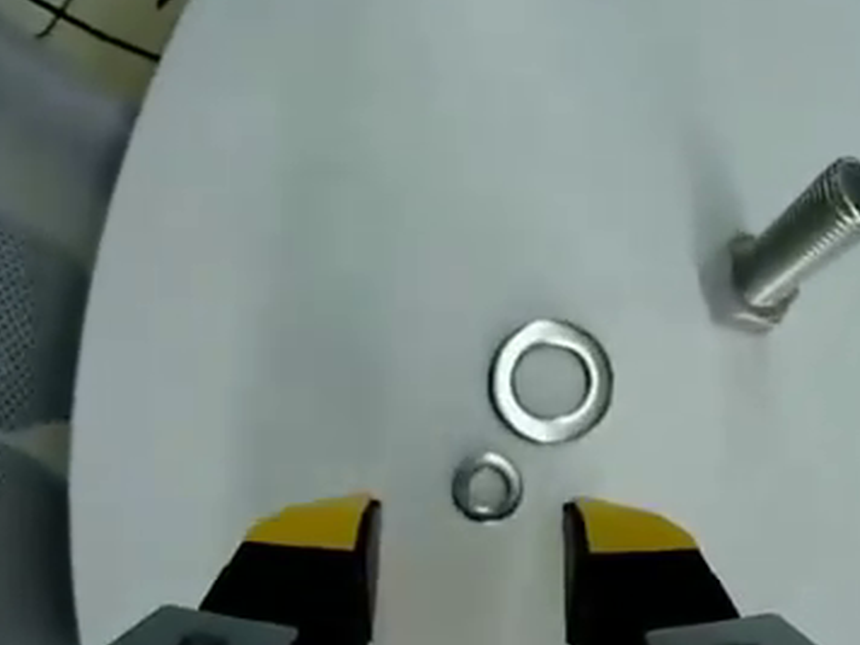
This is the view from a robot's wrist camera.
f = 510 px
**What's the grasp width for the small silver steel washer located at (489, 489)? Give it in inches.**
0.7 in.

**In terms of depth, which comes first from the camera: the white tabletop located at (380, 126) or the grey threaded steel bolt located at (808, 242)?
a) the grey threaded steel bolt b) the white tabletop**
a

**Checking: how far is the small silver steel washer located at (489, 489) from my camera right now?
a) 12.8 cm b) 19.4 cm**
a

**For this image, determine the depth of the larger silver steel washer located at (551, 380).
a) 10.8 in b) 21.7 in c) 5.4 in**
c

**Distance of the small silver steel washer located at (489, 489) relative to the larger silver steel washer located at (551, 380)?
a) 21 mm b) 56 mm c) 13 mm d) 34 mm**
d

